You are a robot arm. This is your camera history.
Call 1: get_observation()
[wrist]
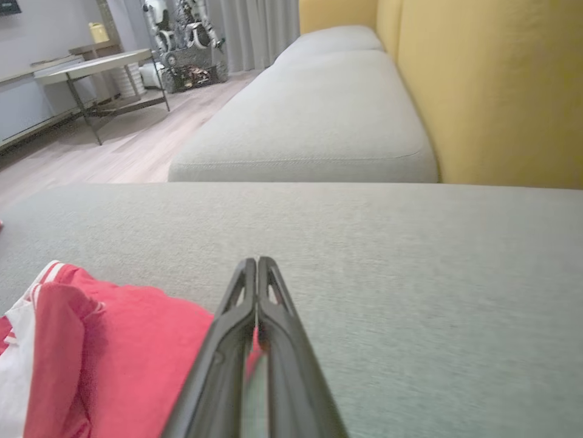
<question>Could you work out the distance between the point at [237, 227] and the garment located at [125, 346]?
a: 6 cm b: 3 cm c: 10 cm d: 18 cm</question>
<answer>d</answer>
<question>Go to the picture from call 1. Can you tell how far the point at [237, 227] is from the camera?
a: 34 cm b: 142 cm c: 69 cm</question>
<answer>a</answer>
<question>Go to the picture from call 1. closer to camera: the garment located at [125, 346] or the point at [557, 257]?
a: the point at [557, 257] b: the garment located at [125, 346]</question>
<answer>b</answer>
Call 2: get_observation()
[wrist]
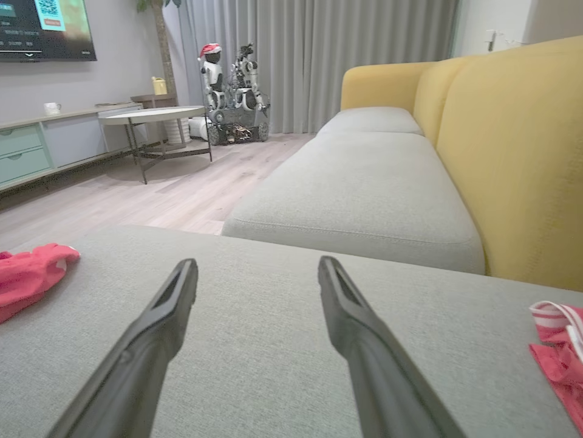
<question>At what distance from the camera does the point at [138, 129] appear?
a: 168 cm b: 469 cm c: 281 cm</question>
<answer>c</answer>
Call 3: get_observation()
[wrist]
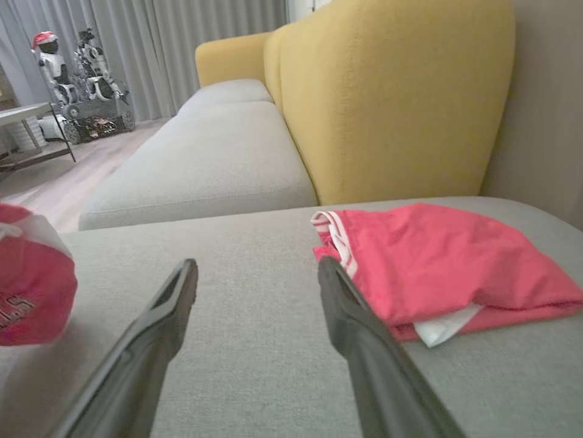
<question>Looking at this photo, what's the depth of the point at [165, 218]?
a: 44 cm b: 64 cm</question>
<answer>b</answer>
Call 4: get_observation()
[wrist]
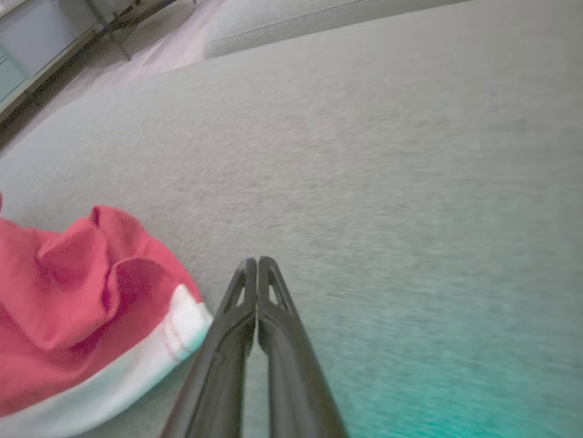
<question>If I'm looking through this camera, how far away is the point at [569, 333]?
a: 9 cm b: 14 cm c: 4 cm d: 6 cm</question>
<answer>a</answer>
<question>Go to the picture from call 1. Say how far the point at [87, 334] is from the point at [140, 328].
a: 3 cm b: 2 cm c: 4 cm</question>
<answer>c</answer>
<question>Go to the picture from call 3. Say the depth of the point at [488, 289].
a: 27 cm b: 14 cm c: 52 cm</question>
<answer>a</answer>
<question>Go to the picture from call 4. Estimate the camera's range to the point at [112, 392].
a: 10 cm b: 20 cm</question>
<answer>a</answer>
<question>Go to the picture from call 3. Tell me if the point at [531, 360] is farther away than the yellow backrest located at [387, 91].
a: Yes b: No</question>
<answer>b</answer>
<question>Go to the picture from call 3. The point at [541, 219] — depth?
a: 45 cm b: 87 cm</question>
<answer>a</answer>
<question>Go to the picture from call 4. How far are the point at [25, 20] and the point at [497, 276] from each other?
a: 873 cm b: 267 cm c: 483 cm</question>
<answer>b</answer>
